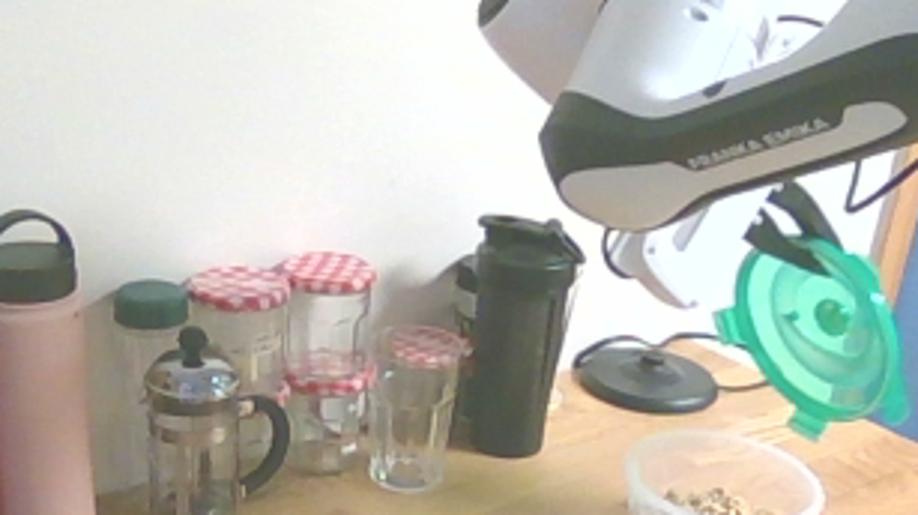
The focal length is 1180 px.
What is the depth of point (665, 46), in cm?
63.1
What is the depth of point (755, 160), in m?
0.578
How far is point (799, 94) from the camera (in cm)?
53.0
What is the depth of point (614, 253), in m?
0.811
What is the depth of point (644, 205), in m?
0.641
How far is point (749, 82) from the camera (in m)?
0.558
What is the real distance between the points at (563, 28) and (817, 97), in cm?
21.8
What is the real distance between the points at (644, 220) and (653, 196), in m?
0.024
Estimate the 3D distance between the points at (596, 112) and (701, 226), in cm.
21.4
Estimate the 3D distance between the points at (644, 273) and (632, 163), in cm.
20.2
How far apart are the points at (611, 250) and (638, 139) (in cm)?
20.3
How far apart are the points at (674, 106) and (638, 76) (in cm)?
4.0
